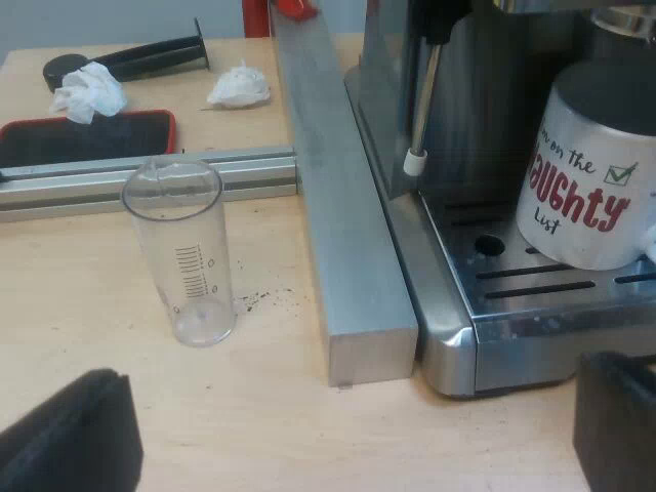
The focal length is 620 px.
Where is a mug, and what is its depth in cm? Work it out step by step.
Location: (586, 209)
Edge pixels: (586, 62), (586, 269)
Size in pixels = 269 - 62 = 207 px
True size ≈ 11.6 cm
Distance = focal length * true size / size in pixels = 620 * 11.6 / 207 = 34.7 cm
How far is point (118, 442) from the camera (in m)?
0.112
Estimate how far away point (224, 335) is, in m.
0.394
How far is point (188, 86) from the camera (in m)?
0.600
